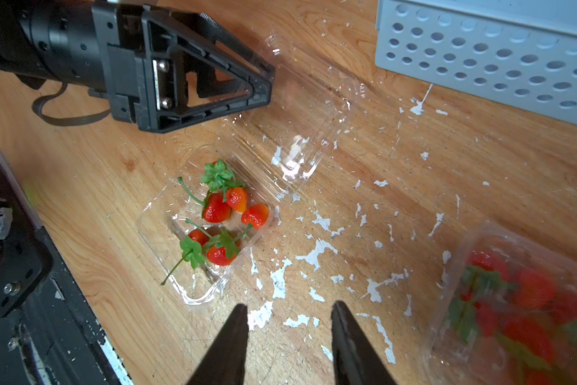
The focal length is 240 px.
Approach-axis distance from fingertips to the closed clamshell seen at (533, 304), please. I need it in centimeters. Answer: Approximately 5.6 cm.
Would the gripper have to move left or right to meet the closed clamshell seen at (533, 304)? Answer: It's right for the closed clamshell seen at (533, 304).
